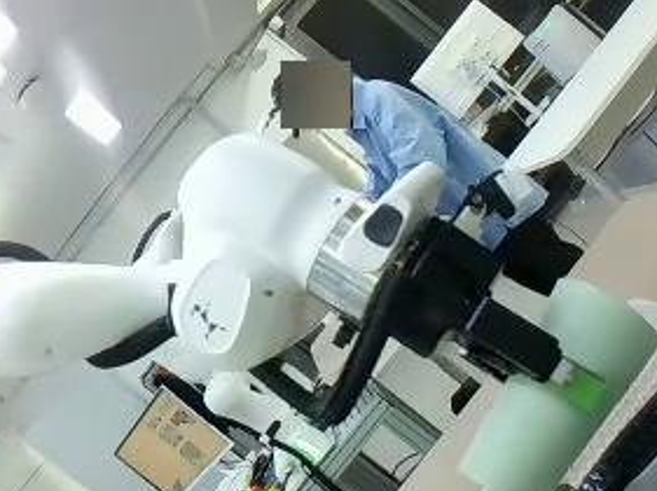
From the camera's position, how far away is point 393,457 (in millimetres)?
2880

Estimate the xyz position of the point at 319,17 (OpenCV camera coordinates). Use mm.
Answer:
(-66, -1554, 5610)

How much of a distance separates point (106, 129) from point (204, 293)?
4273 mm

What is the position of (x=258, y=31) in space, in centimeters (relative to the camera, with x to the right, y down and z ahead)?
(-47.7, -146.3, 562.8)

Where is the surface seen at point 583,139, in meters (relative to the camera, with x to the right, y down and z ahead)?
(0.627, -0.271, 2.016)

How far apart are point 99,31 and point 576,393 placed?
355.8cm

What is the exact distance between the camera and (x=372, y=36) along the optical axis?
5.593m

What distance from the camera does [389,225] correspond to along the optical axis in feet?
1.885

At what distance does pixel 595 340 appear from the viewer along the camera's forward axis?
21.74 inches

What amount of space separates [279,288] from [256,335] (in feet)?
0.129

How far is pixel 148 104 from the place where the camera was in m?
5.104

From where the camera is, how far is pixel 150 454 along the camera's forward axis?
3.406 meters

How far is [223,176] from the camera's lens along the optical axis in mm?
627

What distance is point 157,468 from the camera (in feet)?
11.180

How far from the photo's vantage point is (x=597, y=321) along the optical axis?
556mm
